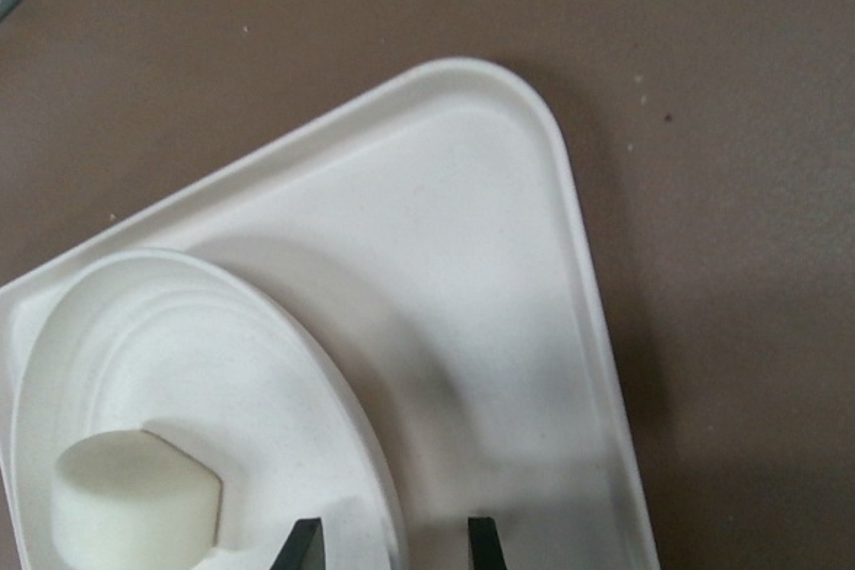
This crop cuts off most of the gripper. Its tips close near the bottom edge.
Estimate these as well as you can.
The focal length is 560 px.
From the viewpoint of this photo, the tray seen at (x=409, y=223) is 164 millimeters away.
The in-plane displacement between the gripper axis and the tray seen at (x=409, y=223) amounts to 5 millimeters right and 94 millimeters up.
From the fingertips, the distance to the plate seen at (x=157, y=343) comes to 118 millimeters.
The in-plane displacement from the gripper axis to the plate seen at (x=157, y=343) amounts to 91 millimeters left and 54 millimeters up.
